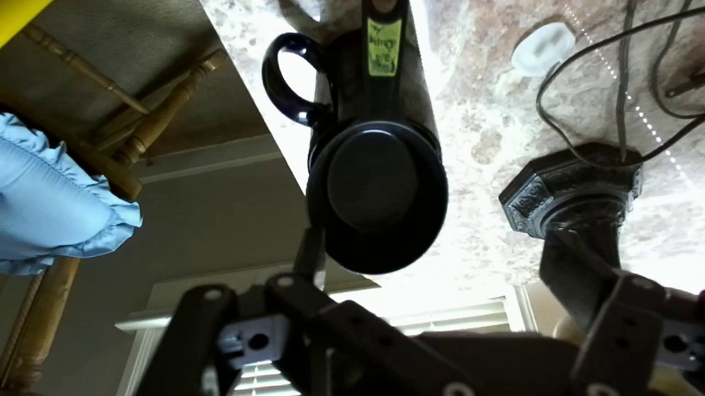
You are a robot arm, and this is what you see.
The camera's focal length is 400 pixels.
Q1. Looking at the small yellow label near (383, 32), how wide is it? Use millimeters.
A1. Around 16mm

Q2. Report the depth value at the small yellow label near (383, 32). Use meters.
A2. Around 0.196m

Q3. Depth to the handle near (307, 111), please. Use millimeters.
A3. Around 229mm

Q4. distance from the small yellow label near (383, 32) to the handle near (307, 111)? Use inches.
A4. Around 2.4in

